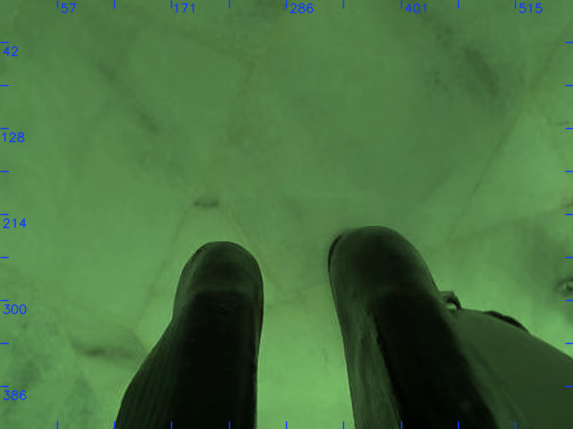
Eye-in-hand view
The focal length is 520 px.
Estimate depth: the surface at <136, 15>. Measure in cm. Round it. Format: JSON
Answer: {"estimate_cm": 67}
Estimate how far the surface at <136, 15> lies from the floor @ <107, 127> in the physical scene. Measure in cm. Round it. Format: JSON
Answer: {"estimate_cm": 15}
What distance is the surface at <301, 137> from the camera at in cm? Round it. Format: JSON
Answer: {"estimate_cm": 66}
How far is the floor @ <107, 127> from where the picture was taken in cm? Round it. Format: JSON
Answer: {"estimate_cm": 68}
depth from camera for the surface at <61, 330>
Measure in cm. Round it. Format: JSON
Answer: {"estimate_cm": 70}
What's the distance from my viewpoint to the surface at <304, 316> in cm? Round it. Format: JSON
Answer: {"estimate_cm": 67}
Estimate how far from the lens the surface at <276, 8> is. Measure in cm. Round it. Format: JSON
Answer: {"estimate_cm": 65}
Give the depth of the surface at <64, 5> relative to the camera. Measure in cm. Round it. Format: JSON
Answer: {"estimate_cm": 68}
